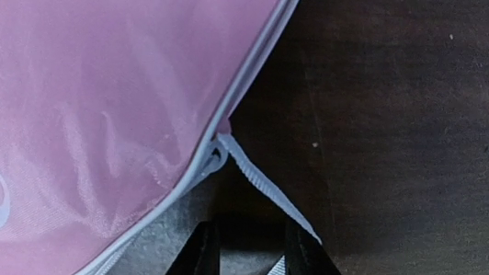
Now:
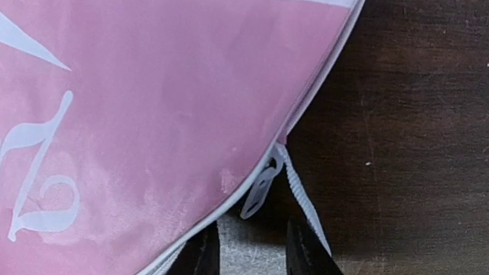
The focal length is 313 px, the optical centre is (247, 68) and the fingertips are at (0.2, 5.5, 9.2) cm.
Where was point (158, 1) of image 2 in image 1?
out of view
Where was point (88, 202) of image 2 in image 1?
[18, 198]
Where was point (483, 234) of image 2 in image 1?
[446, 219]
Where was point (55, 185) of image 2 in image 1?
out of view
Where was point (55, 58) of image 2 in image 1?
out of view
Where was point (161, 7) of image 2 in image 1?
out of view
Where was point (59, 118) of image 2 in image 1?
out of view
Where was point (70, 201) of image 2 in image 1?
[1, 197]
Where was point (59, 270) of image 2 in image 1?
[3, 270]
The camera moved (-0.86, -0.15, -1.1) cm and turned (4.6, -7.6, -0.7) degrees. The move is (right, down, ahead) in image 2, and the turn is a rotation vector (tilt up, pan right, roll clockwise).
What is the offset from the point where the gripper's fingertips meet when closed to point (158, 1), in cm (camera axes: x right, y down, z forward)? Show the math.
Match in image 1: out of view, so can't triangulate
Estimated depth: about 10.2 cm
Right of the camera: about -3.0 cm
Down from the camera: about -2.3 cm
From the fingertips = (right, down, depth) - fingertips = (-3.0, -2.3, 10.2) - (0.2, 5.5, 9.2) = (-3.2, -7.8, 1.0) cm
Between the fingers? no
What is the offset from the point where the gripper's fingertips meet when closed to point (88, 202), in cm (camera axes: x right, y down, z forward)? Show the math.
Match in image 1: (18, 198)
Lens distortion: too large to triangulate
Estimated depth: about 10.8 cm
Right of the camera: about -6.5 cm
Down from the camera: about 5.5 cm
From the fingertips = (right, down, depth) - fingertips = (-6.5, 5.5, 10.8) - (0.2, 5.5, 9.2) = (-6.7, 0.0, 1.6) cm
Between the fingers? no
